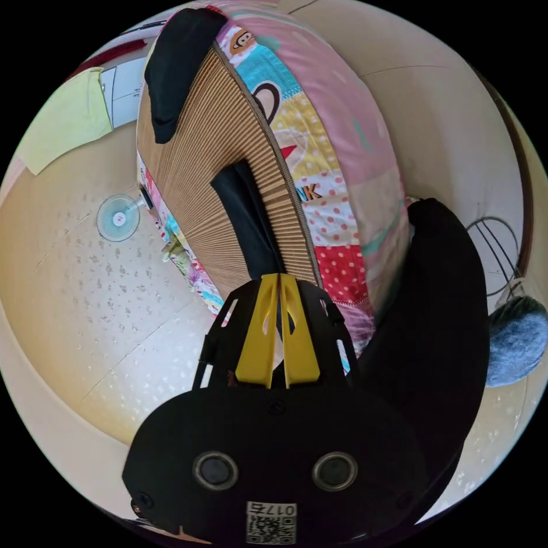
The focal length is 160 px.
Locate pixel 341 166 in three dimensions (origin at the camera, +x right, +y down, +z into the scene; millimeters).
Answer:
(100, -161, 203)

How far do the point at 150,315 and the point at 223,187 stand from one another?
5.993ft

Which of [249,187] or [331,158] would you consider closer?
[331,158]

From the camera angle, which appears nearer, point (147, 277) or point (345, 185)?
point (345, 185)

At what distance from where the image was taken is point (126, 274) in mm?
1315

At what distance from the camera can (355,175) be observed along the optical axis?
0.209m

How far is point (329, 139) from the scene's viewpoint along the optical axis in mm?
187

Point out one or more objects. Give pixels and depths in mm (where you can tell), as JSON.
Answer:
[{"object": "mat", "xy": [194, 164]}, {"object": "patterned sheet", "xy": [340, 187]}, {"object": "pants", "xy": [244, 213], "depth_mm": 367}, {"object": "grey cushion", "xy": [516, 339]}, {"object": "black cloth", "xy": [433, 321]}]

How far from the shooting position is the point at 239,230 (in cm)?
42.5

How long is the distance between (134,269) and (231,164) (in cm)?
176.7

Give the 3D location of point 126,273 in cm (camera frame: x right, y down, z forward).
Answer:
(-156.3, -3.3, 131.5)

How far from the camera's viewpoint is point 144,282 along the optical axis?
1460 millimetres

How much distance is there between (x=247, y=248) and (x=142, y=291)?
170.5cm

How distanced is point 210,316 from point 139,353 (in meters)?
1.024

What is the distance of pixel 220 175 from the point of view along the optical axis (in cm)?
33.6

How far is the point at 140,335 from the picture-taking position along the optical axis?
139.0 cm

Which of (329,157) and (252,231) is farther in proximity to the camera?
(252,231)

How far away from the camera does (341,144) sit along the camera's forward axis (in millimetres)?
189
